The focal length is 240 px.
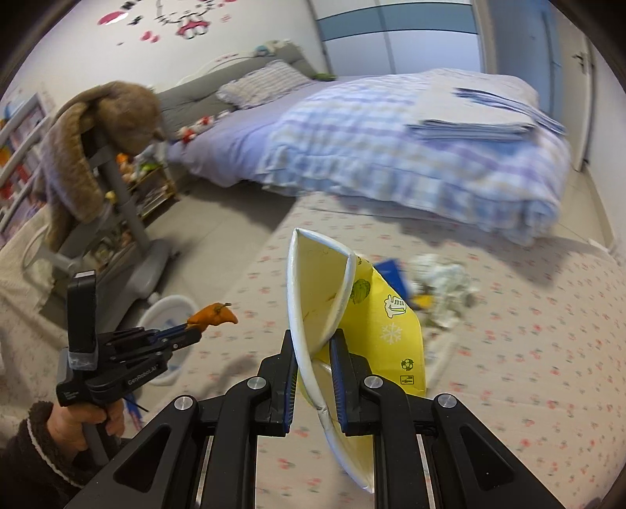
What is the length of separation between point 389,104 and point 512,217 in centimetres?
30.6

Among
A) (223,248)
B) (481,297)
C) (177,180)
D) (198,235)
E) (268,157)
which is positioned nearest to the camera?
(481,297)

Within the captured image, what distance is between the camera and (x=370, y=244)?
0.383m

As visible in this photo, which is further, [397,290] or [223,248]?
[223,248]

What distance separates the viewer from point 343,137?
413 millimetres

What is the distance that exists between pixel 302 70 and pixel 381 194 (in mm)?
2045

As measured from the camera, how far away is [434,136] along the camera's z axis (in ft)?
0.969

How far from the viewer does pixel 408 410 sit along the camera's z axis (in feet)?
0.195

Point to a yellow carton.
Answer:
(344, 313)

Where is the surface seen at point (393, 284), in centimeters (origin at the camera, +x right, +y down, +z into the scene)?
(8.7, 1.0, 25.7)

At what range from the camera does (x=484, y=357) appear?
22.8cm

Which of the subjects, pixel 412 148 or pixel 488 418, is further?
pixel 412 148

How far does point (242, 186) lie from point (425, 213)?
4.017 ft

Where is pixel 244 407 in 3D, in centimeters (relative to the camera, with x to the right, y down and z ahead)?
(-2.1, 4.0, 6.3)

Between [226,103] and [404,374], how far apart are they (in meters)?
1.882

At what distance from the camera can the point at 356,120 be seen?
396mm

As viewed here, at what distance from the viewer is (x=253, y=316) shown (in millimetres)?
349

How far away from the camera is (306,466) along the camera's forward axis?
0.671 ft
